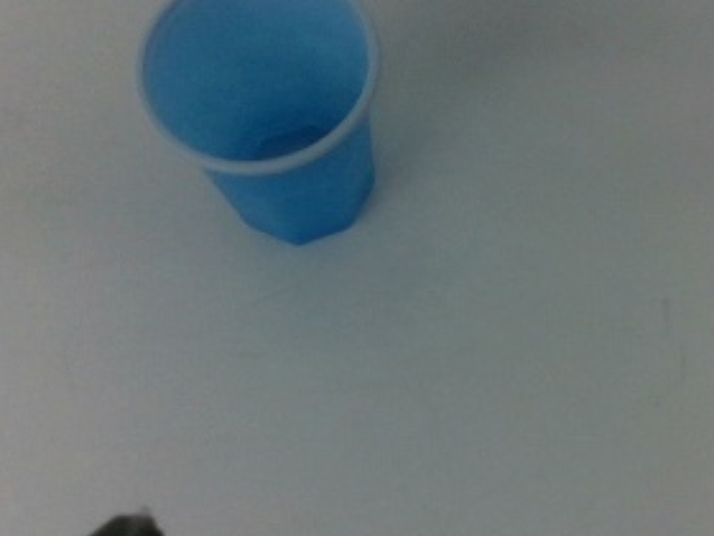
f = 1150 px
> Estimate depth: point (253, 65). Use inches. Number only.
15.5
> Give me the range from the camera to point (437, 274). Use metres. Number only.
0.398
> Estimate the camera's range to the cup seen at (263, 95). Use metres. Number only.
0.408
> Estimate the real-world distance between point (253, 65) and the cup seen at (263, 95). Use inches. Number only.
0.7
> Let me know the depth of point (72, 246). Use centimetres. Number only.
41.9
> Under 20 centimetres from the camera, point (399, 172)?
Nope.
